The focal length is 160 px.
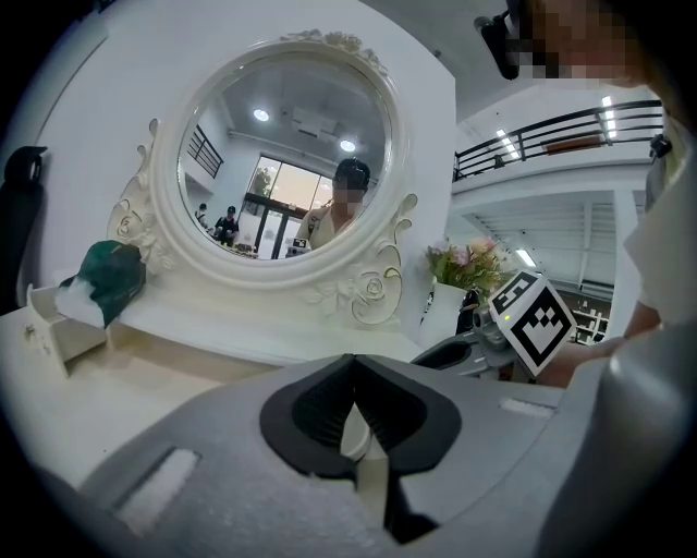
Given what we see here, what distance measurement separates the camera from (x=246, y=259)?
10.08 inches

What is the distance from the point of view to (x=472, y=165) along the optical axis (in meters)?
2.279

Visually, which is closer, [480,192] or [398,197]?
[398,197]

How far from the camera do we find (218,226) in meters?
0.261

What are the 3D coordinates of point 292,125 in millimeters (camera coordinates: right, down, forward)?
(-138, -358, 302)

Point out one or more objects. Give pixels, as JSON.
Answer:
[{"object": "oval mirror", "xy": [285, 153]}]

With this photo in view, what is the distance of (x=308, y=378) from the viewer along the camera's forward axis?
0.228 feet

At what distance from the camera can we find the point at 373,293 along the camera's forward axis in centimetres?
31.9

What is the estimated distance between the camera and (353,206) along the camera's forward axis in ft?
1.033

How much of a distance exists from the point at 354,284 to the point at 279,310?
0.493ft

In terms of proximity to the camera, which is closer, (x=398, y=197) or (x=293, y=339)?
(x=293, y=339)

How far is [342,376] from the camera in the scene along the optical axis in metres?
0.083

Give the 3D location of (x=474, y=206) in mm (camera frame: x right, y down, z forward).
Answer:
(1948, -1080, 2121)

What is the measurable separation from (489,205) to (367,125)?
2700mm

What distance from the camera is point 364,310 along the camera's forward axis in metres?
0.335

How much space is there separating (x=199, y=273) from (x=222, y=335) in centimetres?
12.6

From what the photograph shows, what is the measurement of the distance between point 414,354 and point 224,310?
0.364 metres

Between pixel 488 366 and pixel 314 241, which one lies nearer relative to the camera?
pixel 488 366
